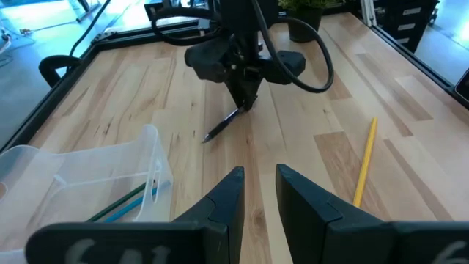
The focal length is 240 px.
Projected onto the approach axis, the distance from the fingertips to the yellow pencil comes to 17 cm.
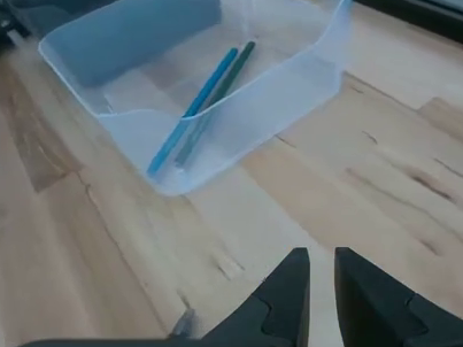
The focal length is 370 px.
Projected onto the approach axis, the distance from the fingertips to the green pencil seen at [239, 63] comes to 27 cm.
